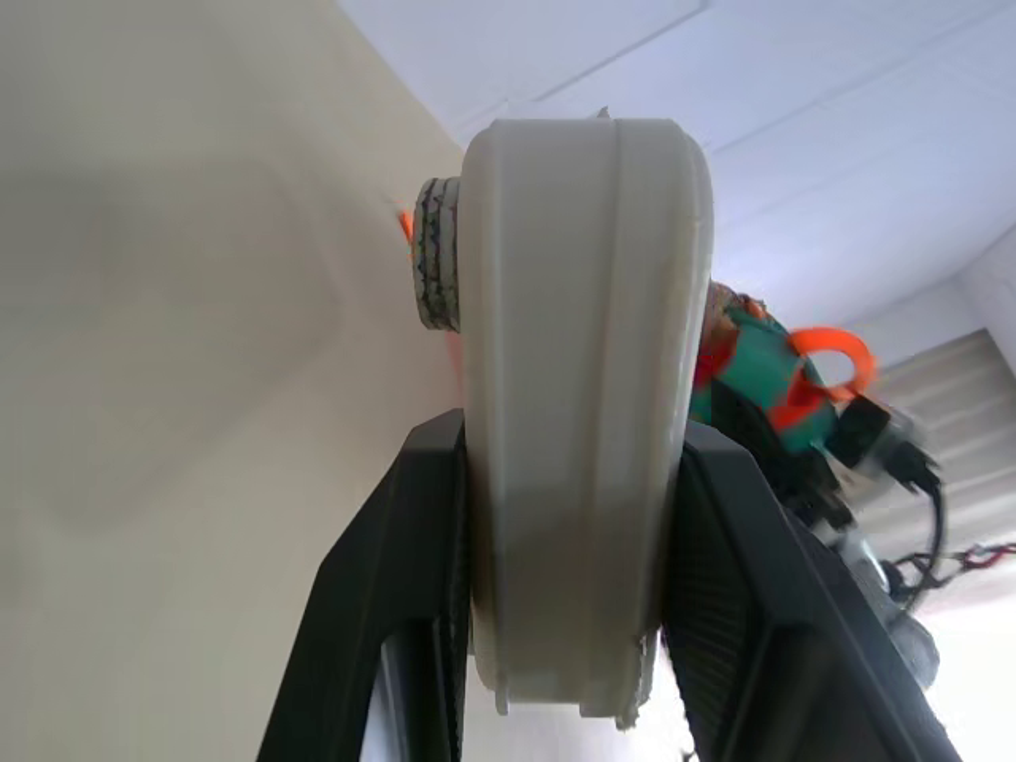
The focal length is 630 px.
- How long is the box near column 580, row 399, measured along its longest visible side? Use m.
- Roughly 0.078 m at its longest.
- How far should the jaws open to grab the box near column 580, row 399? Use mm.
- Just about 25 mm.
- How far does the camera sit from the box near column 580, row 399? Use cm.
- Approximately 6.8 cm.
